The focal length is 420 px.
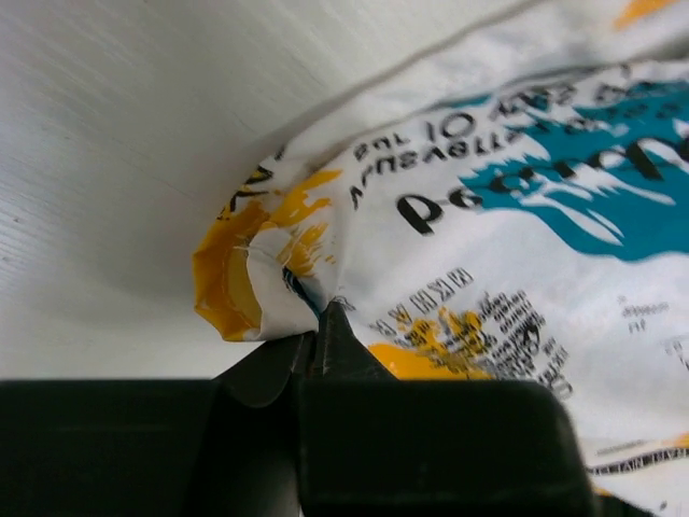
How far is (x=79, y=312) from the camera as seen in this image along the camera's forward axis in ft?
0.465

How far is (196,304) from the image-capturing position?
12.8 centimetres

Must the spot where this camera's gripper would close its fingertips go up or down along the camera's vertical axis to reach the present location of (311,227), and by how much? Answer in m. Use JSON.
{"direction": "up", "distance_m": 0.027}

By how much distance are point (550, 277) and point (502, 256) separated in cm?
1.8

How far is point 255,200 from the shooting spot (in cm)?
11.4

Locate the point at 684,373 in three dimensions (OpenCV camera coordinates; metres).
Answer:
(0.125, 0.040, 0.151)

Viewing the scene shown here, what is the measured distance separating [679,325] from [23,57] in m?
0.194

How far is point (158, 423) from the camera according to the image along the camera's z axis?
0.032 m

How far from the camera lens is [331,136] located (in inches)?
4.02

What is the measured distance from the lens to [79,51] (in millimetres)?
80

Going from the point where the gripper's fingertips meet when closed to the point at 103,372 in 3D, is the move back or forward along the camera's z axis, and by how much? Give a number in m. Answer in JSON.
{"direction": "forward", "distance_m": 0.025}

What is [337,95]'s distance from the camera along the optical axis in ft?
0.304

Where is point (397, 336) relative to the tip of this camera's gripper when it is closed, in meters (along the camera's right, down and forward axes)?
(0.027, 0.009, 0.001)

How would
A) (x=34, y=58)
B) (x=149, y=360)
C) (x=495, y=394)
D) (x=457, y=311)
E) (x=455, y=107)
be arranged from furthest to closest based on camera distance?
1. (x=149, y=360)
2. (x=457, y=311)
3. (x=455, y=107)
4. (x=34, y=58)
5. (x=495, y=394)

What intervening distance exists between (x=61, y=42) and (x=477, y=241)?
0.110 meters

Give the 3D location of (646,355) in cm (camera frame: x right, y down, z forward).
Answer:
(11.0, 3.3, 14.8)

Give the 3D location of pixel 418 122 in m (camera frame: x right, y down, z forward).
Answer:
(0.020, -0.034, 0.103)

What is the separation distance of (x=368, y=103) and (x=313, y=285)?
5.7 cm

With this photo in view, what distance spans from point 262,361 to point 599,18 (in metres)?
0.100

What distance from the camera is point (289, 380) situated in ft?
0.260

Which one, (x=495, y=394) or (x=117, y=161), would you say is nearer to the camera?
(x=495, y=394)

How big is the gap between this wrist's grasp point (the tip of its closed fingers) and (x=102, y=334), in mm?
81

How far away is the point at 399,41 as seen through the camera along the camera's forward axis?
0.085 metres

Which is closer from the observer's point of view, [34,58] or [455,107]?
[34,58]

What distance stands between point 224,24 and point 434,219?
0.071 meters

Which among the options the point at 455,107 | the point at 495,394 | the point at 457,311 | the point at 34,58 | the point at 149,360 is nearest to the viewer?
the point at 495,394

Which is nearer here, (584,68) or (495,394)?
(495,394)
